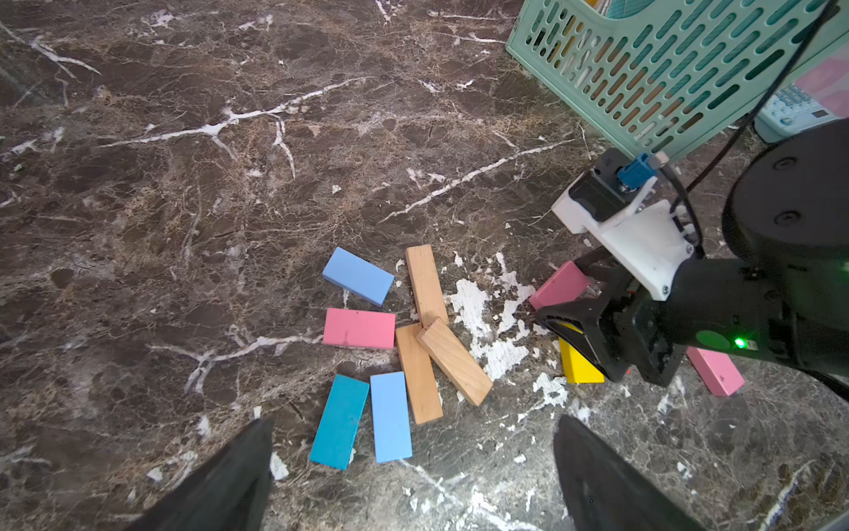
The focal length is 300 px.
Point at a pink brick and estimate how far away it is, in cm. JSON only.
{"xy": [352, 328], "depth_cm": 25.8}
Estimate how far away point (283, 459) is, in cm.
23.4
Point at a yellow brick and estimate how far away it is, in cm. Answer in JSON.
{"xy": [582, 373], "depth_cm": 27.4}
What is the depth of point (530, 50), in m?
0.396
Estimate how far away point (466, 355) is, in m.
0.257
